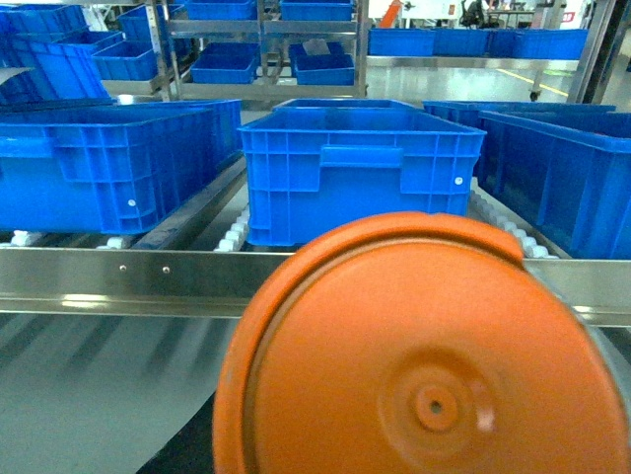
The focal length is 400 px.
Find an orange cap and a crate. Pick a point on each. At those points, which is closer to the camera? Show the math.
Orange cap: pixel (424, 355), depth ≈ 8.9 cm
Crate: pixel (359, 168), depth ≈ 51.2 cm
Depths: 8.9 < 51.2
Closer to the camera: orange cap
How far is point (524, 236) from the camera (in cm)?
62.0
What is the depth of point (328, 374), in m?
0.09
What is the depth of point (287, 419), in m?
0.09
